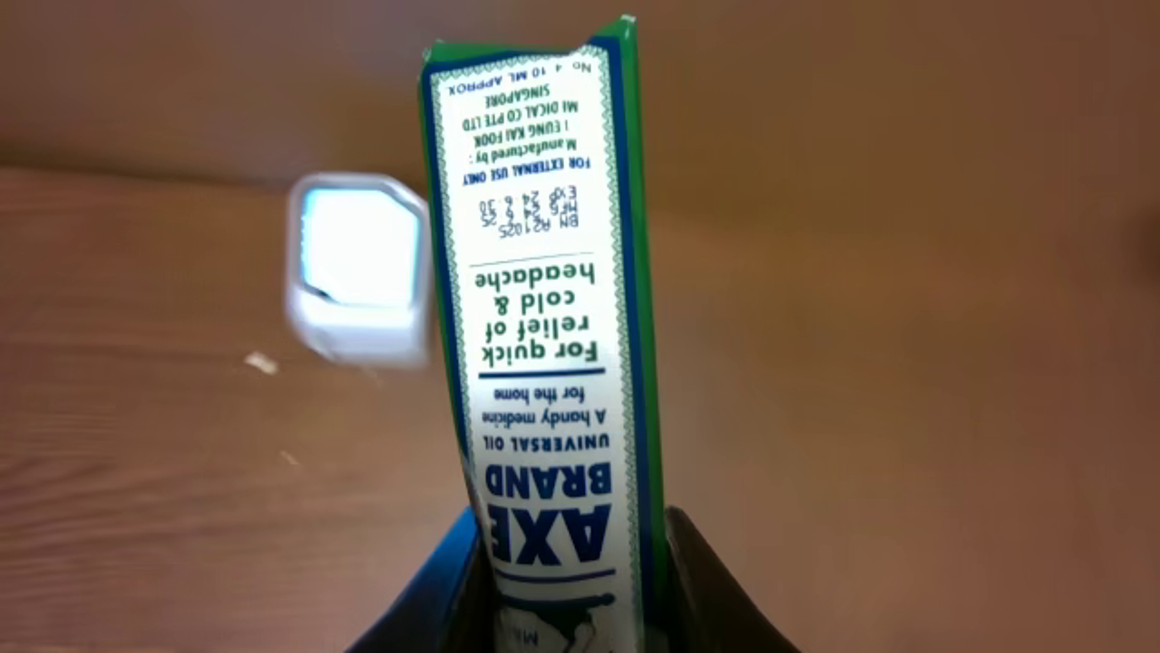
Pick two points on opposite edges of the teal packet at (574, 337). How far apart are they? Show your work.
Actual size ≈ 2.4 cm
Edges: (445, 345), (651, 333)
Apparent size = √((651 - 445)² + (345 - 333)²) = 206 px
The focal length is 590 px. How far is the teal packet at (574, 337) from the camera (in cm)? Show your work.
Depth = focal length × actual size / apparent size = 590 × 2.4 / 206 = 6.9 cm
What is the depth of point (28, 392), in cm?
45.0
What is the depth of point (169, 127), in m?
0.476
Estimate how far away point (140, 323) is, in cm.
47.5
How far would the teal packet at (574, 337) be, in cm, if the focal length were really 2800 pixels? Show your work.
Depth = focal length × actual size / apparent size = 2800 × 2.4 / 206 = 32.6 cm
